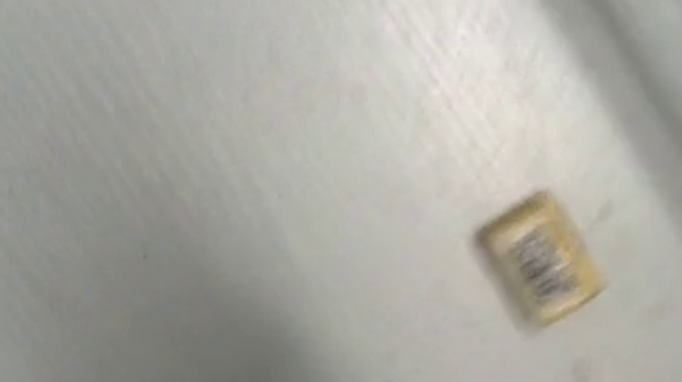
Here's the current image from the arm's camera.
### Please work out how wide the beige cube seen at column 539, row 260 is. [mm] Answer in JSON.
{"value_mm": 26}

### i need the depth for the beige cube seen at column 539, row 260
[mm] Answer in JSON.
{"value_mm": 233}

